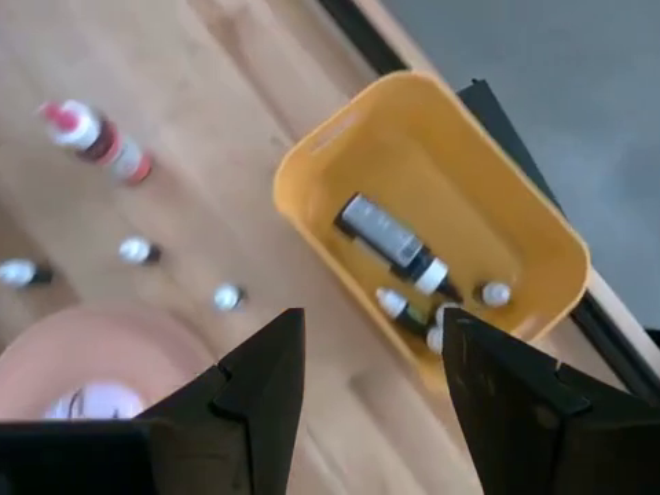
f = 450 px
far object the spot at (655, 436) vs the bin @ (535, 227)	the bin @ (535, 227)
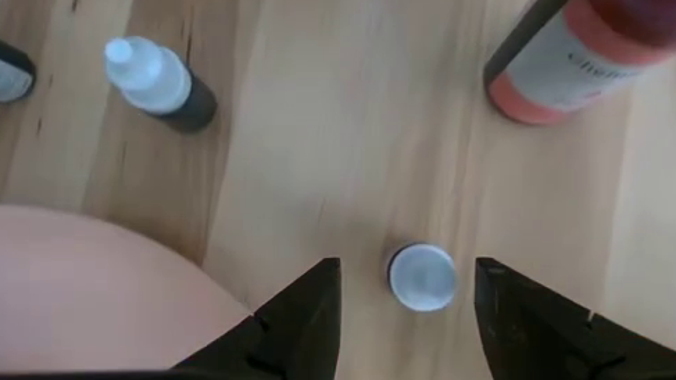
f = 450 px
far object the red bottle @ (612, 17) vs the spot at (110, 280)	the spot at (110, 280)
